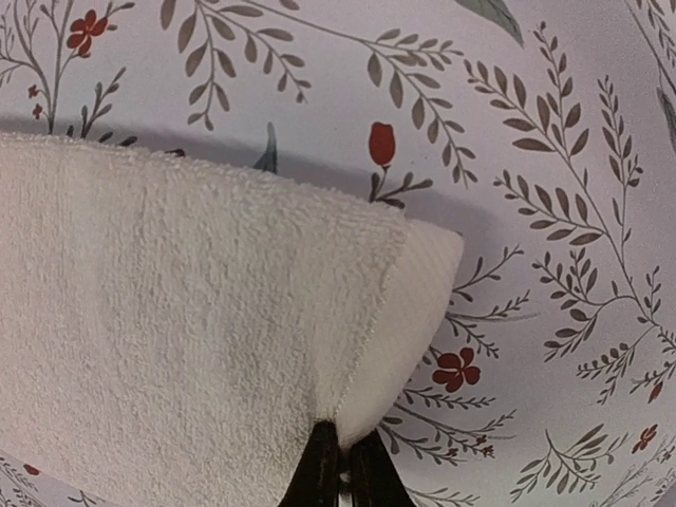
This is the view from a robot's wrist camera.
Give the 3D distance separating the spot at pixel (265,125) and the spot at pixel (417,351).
6.4 cm
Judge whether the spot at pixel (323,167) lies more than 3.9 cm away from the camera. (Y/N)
Y
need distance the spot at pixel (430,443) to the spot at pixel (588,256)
7.4 cm
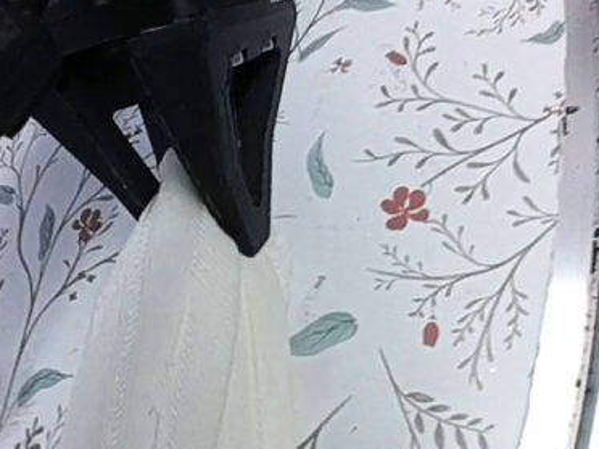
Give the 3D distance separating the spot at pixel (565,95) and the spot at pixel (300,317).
14.7 cm
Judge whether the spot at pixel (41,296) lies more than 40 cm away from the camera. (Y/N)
N
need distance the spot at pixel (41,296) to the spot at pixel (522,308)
18.6 cm
